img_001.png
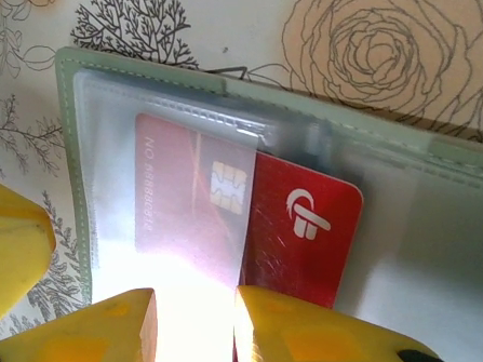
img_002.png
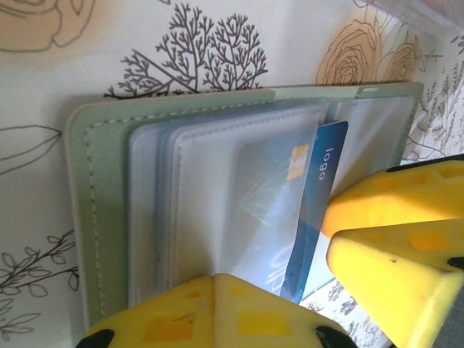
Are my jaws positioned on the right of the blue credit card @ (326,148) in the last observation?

No.

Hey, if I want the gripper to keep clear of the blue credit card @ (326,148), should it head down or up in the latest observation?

Down.

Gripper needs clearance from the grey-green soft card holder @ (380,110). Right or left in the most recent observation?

Left.

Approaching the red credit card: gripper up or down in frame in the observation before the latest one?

Up.

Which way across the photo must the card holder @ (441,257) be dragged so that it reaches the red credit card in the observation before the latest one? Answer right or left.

Left.

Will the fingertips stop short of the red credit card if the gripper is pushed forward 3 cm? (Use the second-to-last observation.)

No.

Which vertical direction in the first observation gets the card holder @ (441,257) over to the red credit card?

Up.

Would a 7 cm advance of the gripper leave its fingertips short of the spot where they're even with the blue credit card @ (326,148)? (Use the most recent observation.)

No.

